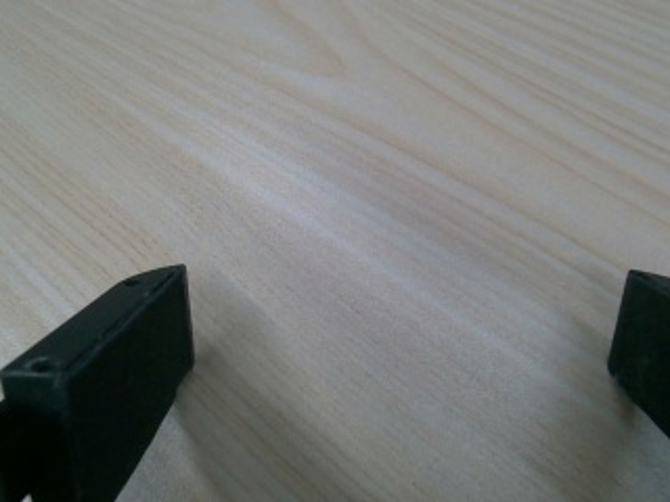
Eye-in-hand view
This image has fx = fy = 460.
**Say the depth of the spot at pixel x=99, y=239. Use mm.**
115 mm.

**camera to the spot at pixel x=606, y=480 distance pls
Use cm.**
8.5 cm.

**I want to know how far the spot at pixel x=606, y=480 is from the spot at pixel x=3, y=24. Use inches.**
8.4 in.

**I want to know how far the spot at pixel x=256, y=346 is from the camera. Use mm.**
101 mm.

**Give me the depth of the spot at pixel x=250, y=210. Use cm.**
11.7 cm.

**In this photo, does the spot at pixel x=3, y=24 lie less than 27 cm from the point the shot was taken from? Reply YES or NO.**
YES.

